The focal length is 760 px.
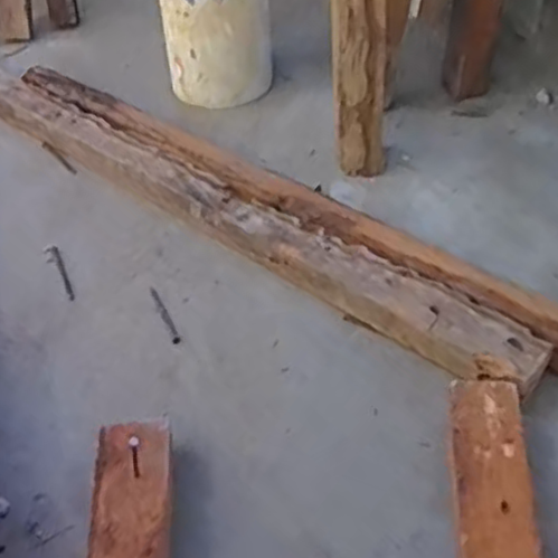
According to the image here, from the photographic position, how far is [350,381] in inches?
30.10

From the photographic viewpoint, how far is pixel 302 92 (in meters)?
1.205

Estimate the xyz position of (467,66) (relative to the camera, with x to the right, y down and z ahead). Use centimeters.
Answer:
(28.7, -32.3, 115.5)

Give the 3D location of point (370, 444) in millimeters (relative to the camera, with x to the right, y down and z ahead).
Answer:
(85, 153, 711)

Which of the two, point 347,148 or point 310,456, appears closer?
point 310,456

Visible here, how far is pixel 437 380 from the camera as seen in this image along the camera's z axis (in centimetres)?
75.2

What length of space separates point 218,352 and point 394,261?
0.215 meters

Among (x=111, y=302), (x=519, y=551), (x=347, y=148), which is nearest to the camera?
(x=519, y=551)

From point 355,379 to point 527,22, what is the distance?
0.790 metres

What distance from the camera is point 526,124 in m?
1.134

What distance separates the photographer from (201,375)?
78.5 cm

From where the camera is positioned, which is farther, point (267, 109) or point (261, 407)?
point (267, 109)

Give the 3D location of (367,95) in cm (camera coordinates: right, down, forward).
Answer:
(11.1, -23.1, 95.0)

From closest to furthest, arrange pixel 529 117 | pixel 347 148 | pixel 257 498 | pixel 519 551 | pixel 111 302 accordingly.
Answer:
1. pixel 519 551
2. pixel 257 498
3. pixel 111 302
4. pixel 347 148
5. pixel 529 117

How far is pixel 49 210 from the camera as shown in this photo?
1.019 metres

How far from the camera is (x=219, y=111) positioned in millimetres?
1205

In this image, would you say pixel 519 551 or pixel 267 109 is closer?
pixel 519 551

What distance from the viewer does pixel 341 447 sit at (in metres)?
0.710

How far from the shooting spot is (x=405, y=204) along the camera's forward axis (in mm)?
986

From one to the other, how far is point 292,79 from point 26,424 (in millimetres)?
735

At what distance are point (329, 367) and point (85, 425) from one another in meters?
0.253

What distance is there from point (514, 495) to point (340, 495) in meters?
0.147

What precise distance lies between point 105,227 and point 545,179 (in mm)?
588
